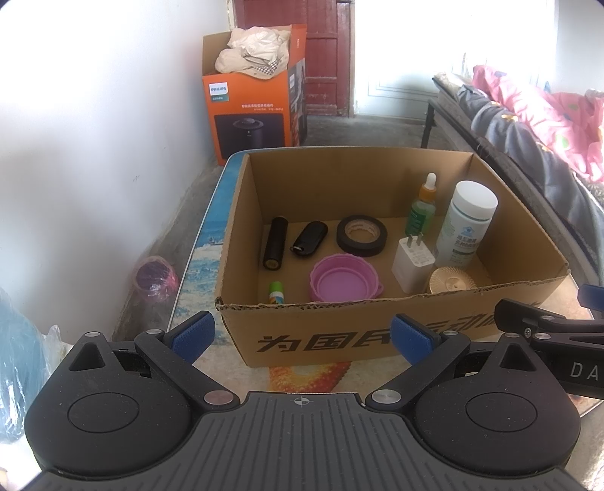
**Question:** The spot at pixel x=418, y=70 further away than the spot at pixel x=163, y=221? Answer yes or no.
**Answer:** Yes

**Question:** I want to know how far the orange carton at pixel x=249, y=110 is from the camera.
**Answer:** 1.184 m

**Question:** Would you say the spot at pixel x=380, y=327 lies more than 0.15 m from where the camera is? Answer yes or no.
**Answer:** Yes

